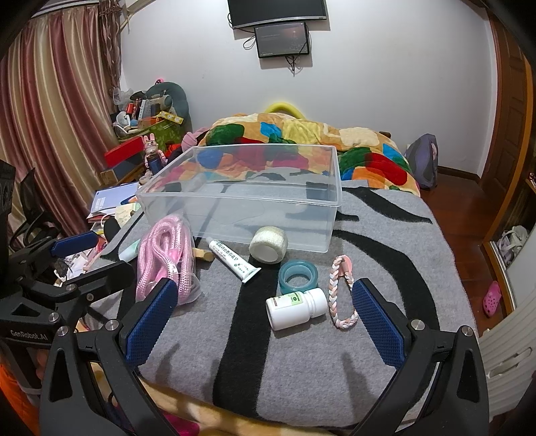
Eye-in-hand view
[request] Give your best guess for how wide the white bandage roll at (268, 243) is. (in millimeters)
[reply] It measures about 38 millimeters.
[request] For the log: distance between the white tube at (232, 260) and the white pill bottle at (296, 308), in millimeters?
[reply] Looks like 95 millimeters.
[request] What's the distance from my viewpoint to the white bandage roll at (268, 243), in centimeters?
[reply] About 20.7 centimeters.
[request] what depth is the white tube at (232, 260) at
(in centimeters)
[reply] The camera is 22.3 centimeters from the white tube at (232, 260).
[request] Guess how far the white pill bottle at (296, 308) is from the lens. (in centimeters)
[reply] Its depth is about 15.5 centimeters.
